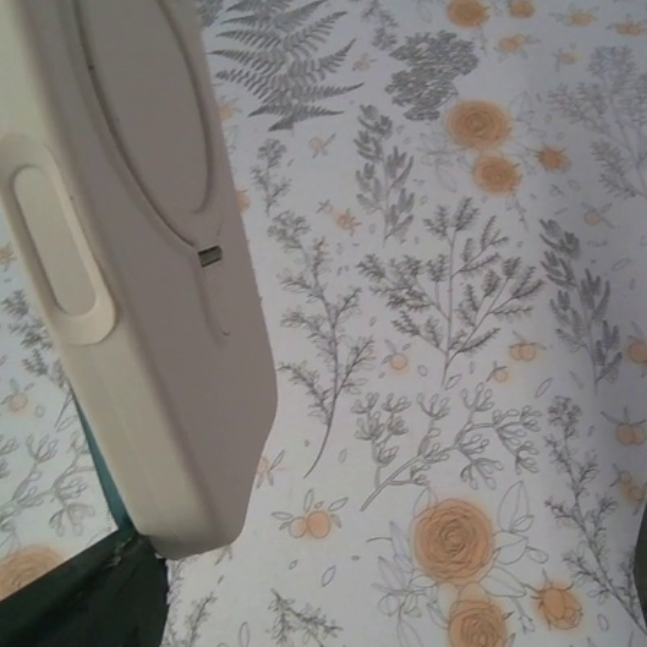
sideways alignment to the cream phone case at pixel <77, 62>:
Left by 4.5 cm.
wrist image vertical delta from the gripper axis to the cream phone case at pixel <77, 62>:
Up by 6.9 cm.
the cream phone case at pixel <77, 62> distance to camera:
8.1 cm.
